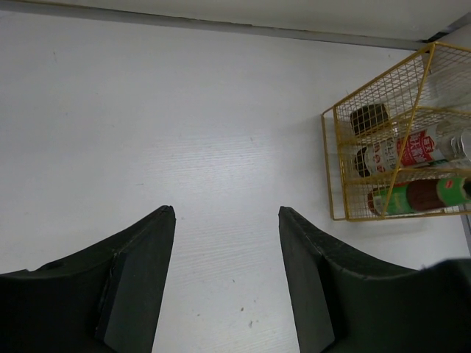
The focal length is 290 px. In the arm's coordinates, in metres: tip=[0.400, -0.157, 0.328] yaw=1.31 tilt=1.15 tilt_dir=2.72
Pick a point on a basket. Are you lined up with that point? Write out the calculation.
Basket: pixel (424, 92)
Going straight down, the gripper lands at: (164, 236)
Offset right in the image ≈ 0.337 m
Offset up in the image ≈ 0.201 m
Image right, in the arm's axes = (cos(yaw), sin(yaw)) = (cos(1.31), sin(1.31)) = (0.258, 0.966)
Image up, in the arm's axes = (-sin(yaw), cos(yaw)) = (-0.966, 0.258)
Move = offset right * image right + offset up * image up = 0.337 * (0.258, 0.966) + 0.201 * (-0.966, 0.258) = (-0.107, 0.377) m
Goal = tip + move = (0.400, -0.157) + (-0.107, 0.377) = (0.293, 0.220) m
Distance to move = sqrt((-0.107)^2 + 0.377^2) = 0.392 m
Lined up (within 0.02 m)? 0.392 >= 0.02, so no
